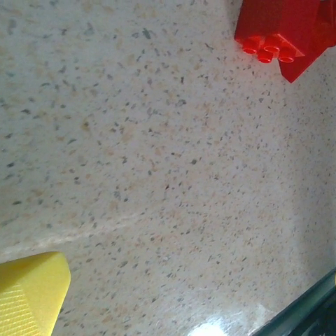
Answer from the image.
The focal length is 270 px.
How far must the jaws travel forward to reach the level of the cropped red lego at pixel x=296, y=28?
10.5 cm

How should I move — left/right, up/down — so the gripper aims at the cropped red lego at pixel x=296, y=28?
Right 5.2 cm, up 7.4 cm

